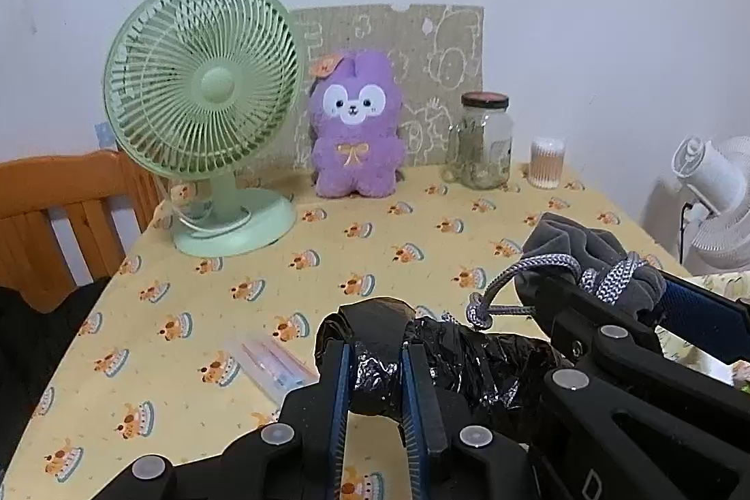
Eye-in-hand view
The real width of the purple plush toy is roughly 12.4 cm.
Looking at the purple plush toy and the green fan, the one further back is the purple plush toy.
